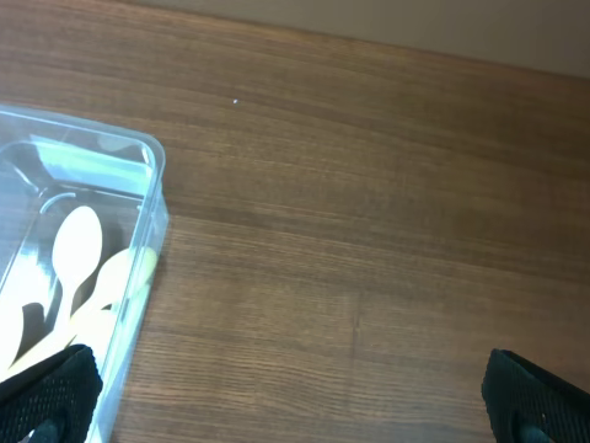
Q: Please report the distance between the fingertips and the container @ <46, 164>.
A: I'd put it at 12.0 in.
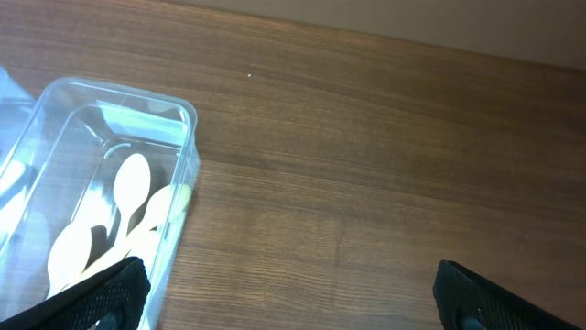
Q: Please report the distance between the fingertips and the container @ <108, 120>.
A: I'd put it at 11.8 in.
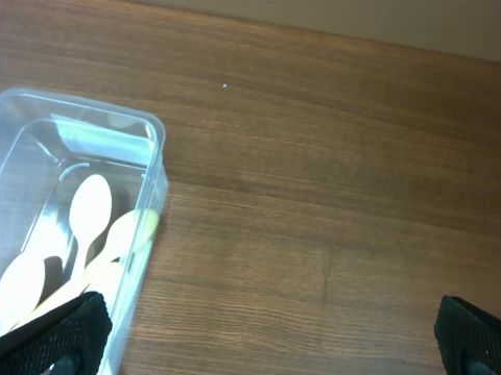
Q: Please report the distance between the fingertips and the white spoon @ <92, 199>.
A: I'd put it at 10.9 in.
